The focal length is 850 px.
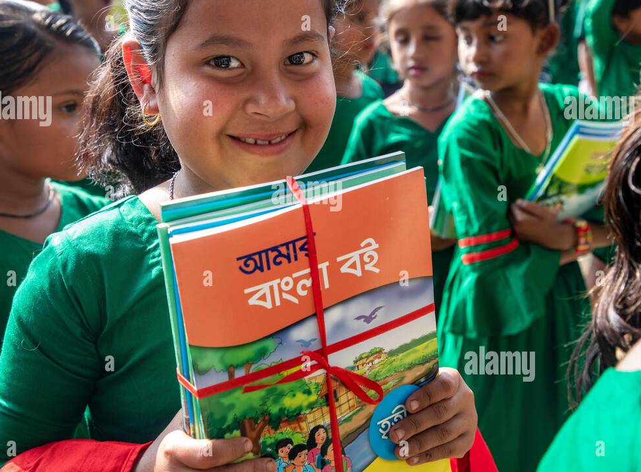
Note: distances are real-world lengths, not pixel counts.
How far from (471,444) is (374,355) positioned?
214 millimetres

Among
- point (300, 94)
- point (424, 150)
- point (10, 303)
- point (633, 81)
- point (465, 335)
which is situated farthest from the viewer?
point (633, 81)

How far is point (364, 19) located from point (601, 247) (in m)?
2.13

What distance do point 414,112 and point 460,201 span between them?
865mm

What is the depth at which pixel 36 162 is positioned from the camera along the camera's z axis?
1.99 meters

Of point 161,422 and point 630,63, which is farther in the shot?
point 630,63

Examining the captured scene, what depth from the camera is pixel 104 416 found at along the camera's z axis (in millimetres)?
1201

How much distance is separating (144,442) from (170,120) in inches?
17.5

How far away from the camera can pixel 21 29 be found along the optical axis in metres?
2.06

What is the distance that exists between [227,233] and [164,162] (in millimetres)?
655

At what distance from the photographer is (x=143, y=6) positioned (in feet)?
3.89

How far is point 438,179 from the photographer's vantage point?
305 cm

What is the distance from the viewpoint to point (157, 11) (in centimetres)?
115

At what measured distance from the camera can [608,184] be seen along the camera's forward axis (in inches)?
49.2

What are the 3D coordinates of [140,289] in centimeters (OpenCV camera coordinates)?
(-25, 7, 116)

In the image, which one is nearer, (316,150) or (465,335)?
(316,150)

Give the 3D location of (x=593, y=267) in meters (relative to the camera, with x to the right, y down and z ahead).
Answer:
(0.94, 0.11, 2.95)

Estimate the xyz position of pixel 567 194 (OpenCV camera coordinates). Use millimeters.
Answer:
(706, -118, 2442)

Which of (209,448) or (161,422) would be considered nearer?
(209,448)

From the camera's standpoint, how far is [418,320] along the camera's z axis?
0.99 meters

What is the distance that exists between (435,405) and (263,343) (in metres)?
0.25

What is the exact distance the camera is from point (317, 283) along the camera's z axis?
910mm

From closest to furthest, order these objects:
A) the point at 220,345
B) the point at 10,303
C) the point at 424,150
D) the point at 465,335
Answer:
the point at 220,345
the point at 10,303
the point at 465,335
the point at 424,150
